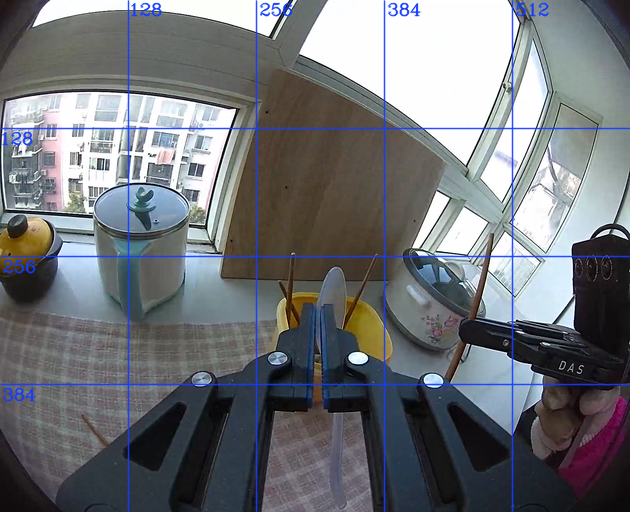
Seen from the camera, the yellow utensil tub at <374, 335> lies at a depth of 31.9cm.
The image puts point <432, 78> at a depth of 54.9cm.
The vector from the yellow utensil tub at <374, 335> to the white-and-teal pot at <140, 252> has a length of 33.1cm.
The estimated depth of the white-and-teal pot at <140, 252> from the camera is 24.3cm.
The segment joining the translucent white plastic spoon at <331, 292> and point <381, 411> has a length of 9.2cm.
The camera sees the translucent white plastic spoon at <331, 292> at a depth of 14.3cm.
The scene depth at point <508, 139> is 86.5cm.
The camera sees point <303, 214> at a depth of 48.8cm.
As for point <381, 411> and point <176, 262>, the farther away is point <176, 262>.
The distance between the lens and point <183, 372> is 27.0cm.
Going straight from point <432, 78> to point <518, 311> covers 143.9cm.
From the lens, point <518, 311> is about 111.8cm away.
